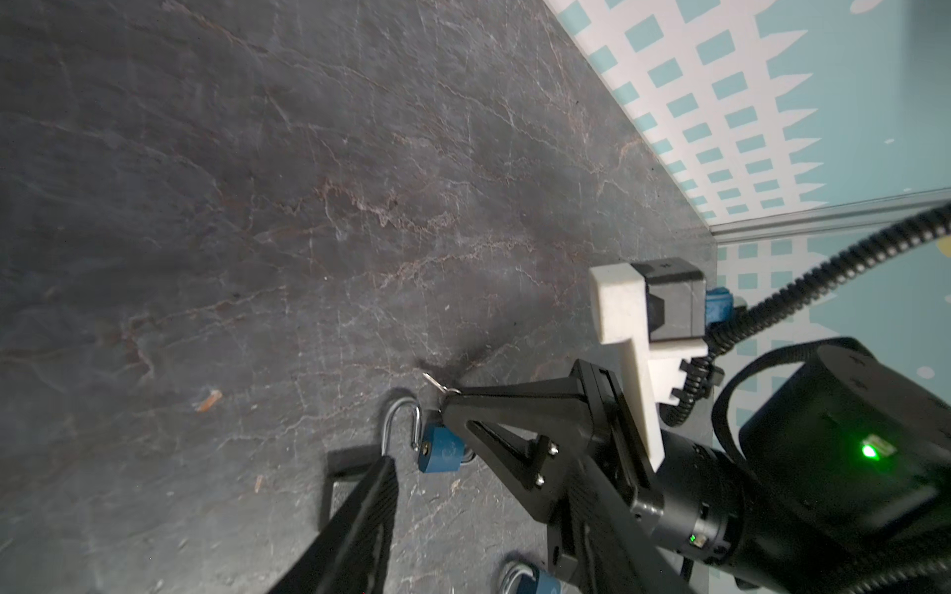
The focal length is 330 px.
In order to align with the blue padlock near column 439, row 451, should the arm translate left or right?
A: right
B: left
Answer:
B: left
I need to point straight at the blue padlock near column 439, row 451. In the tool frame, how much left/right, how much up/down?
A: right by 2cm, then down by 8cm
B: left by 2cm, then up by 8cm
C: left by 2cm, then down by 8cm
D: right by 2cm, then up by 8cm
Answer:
C: left by 2cm, then down by 8cm
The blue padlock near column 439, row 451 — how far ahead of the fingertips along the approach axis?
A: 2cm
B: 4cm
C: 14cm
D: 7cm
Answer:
D: 7cm
